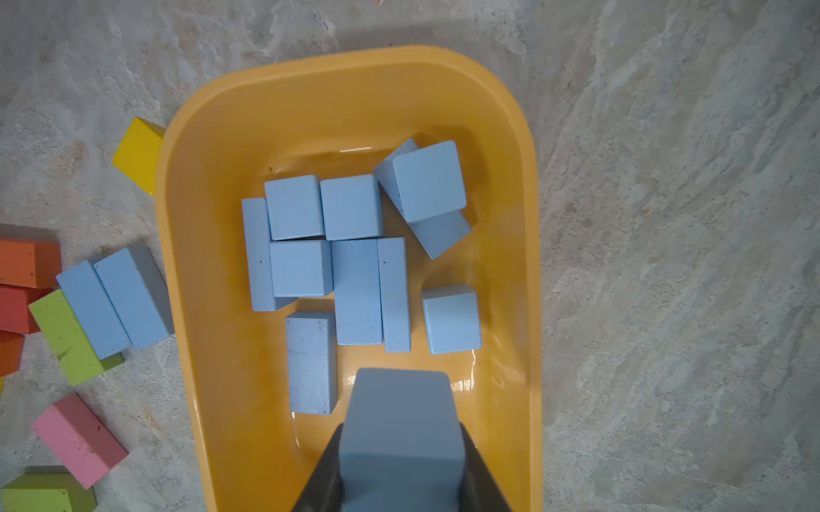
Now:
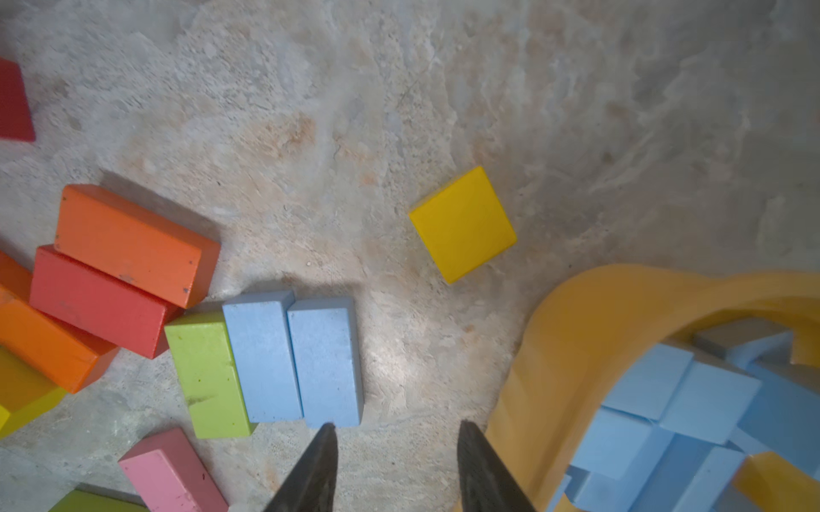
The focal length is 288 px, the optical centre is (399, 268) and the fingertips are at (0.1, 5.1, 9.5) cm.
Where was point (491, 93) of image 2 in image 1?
[172, 79]
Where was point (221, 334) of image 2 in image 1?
[62, 297]
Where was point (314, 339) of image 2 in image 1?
[116, 278]
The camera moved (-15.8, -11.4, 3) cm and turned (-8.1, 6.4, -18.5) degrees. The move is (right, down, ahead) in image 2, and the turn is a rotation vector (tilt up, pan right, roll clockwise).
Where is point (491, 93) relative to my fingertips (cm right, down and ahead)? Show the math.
In image 1: (172, 79)
Lens distortion: small
With the camera's turn undone = (172, 79) rotated by (8.1, -6.4, 18.5) degrees = (177, -97)
Disparity in x = 177 − 491 = -314 px
Pixels from centre = 177 − 399 = -222 px
Depth = (focal length × move right − pixels from centre × move ahead) ÷ disparity = (288 × (-15.8) − (-222) × 3) ÷ (-314) = (-4550.4 − (-666)) ÷ (-314) = -3884.4 ÷ (-314) = 12.4 cm
Right of the camera ≈ 4.0 cm
Down from the camera ≈ -7.1 cm
Offset = (right, down, depth) − fingertips = (4.0, -7.1, 12.4) − (0.1, 5.1, 9.5) = (3.9, -12.2, 2.9) cm
Would the fingertips close on that exact spot? no
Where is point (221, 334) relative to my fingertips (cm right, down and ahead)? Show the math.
In image 1: (62, 297)
Lens distortion: small
With the camera's turn undone = (62, 297) rotated by (8.1, -6.4, 18.5) degrees = (-19, 124)
Disparity in x = -19 − 221 = -240 px
Pixels from centre = -19 − 399 = -418 px
Depth = (focal length × move right − pixels from centre × move ahead) ÷ disparity = (288 × (-15.8) − (-418) × 3) ÷ (-240) = (-4550.4 − (-1254)) ÷ (-240) = -3296.4 ÷ (-240) = 13.7 cm
Right of the camera ≈ -8.4 cm
Down from the camera ≈ 2.9 cm
Offset = (right, down, depth) − fingertips = (-8.4, 2.9, 13.7) − (0.1, 5.1, 9.5) = (-8.5, -2.2, 4.2) cm
Would the fingertips close on that exact spot? no
